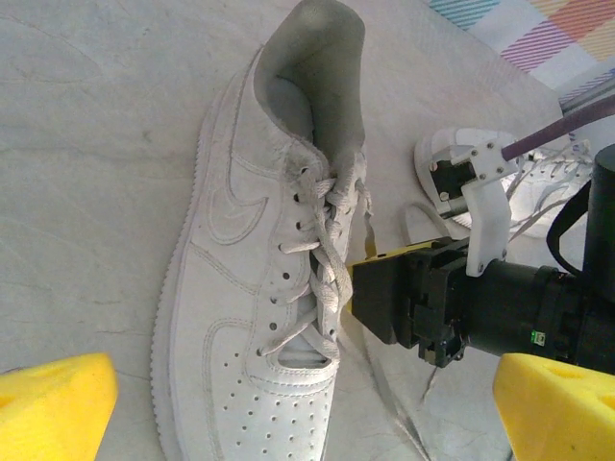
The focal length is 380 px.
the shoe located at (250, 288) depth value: 19 centimetres.
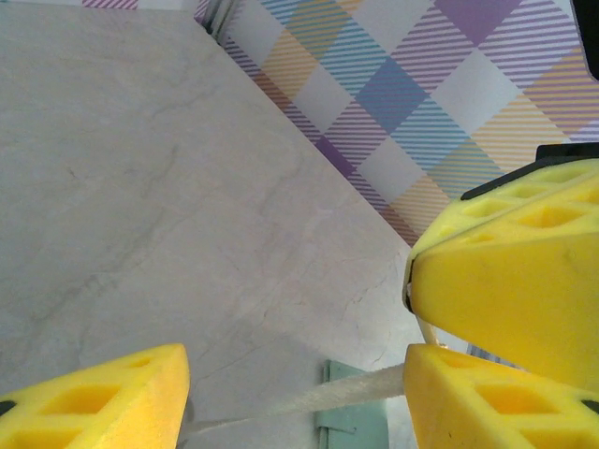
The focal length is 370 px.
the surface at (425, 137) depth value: 59 centimetres.
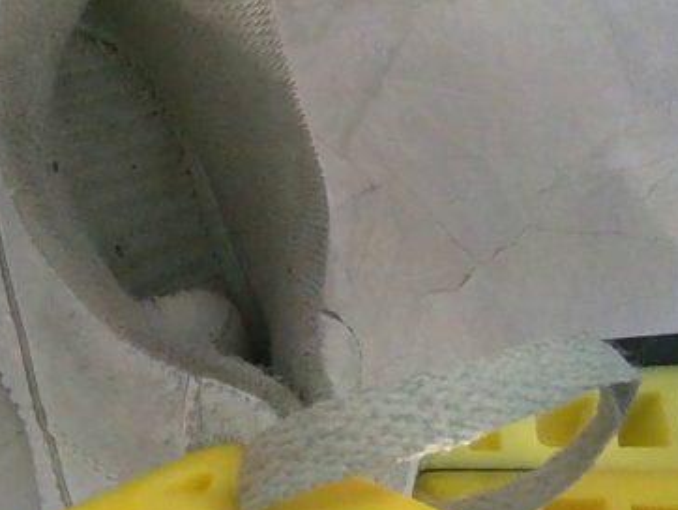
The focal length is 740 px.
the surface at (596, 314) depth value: 34 centimetres.
